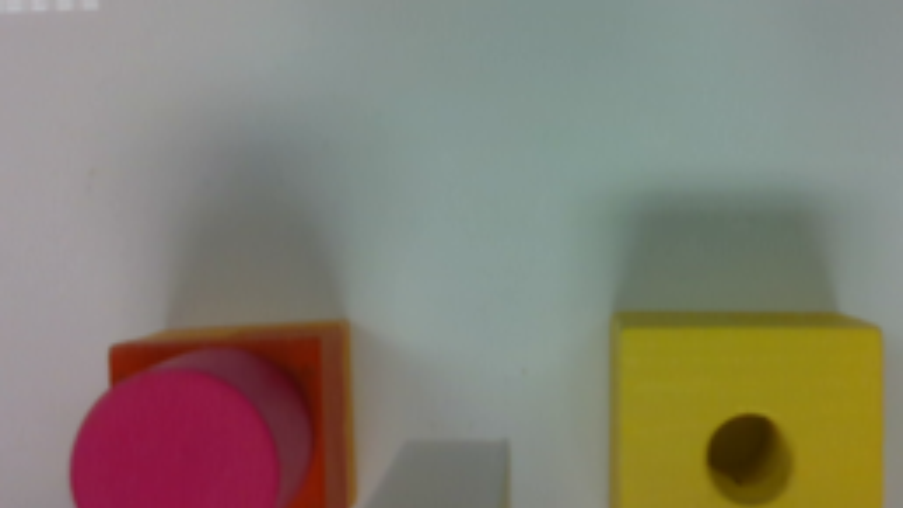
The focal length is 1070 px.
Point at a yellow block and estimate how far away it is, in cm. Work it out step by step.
Position in the image: (747, 415)
Edges: (614, 448), (880, 448)
Size in the image = 880 - 614 = 266 px
Actual size: about 5.0 cm
Distance = focal length * actual size / size in the image = 1070 * 5.0 / 266 = 20.1 cm
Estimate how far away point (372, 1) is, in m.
0.23
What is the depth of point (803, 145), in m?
0.23
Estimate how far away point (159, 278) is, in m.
0.23
